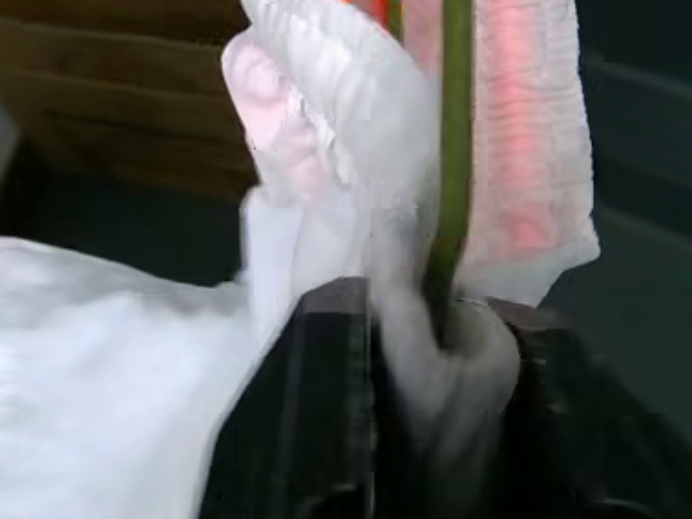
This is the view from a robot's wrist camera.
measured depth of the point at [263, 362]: 7.0 cm
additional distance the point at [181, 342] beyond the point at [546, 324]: 24.9 cm
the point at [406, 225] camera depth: 8.3 cm
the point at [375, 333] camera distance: 7.3 cm
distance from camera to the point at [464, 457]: 6.7 cm
